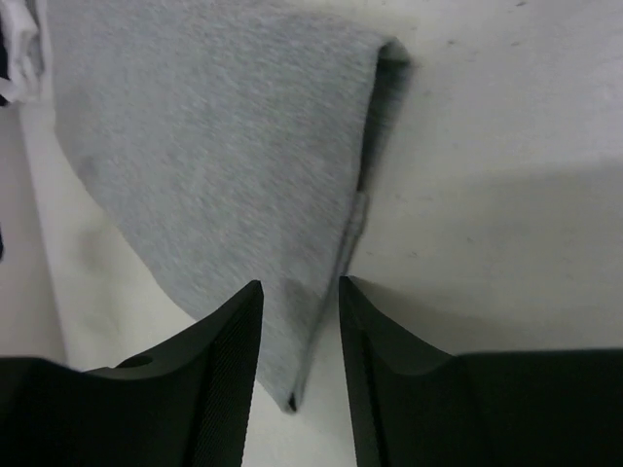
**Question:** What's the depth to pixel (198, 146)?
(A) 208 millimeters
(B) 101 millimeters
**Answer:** A

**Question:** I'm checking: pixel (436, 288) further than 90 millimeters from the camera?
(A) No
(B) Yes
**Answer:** B

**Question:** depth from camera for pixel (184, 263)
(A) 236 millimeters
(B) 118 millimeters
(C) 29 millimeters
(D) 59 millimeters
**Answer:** A

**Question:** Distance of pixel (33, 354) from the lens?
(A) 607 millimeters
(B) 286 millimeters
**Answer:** A

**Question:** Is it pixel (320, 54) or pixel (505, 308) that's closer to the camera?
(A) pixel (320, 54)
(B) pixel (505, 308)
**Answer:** B

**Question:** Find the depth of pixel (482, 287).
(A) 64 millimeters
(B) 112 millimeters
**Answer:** B

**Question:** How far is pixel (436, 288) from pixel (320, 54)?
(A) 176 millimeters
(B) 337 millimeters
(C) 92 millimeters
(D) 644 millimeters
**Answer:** C

